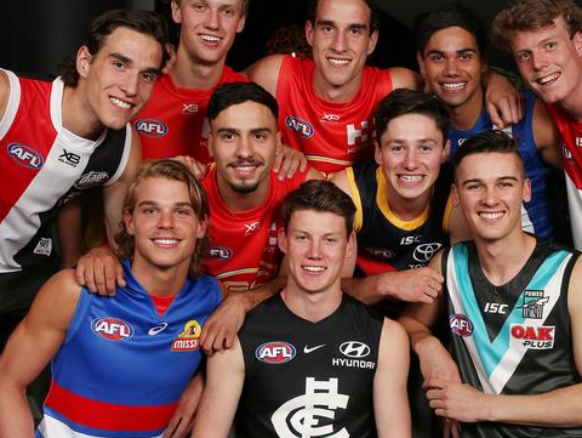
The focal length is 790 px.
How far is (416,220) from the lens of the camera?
9.64 feet

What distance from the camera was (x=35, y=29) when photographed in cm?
487

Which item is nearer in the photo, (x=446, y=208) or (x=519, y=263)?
(x=519, y=263)

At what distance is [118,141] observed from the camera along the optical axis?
9.69 ft

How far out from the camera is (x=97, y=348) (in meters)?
2.51

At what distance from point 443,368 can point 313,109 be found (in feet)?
4.65

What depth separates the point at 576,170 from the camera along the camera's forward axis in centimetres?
286

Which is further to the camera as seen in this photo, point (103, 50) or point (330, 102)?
point (330, 102)

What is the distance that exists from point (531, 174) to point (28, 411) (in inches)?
80.7

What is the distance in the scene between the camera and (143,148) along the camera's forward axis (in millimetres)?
3394

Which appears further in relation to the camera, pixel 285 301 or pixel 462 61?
pixel 462 61

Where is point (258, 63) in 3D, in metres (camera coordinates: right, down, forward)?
(-0.15, -0.71, 3.64)

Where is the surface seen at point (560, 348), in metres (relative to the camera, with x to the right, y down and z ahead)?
(0.84, 0.40, 2.41)

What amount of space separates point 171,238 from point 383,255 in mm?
897

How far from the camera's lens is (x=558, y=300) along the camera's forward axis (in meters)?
2.41

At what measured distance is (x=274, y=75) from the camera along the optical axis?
11.6 feet

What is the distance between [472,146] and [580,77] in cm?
51

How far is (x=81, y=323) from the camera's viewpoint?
251cm

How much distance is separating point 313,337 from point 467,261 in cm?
58

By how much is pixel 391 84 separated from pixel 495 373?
151 cm

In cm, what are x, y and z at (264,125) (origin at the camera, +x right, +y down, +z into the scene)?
(-10, -35, 296)
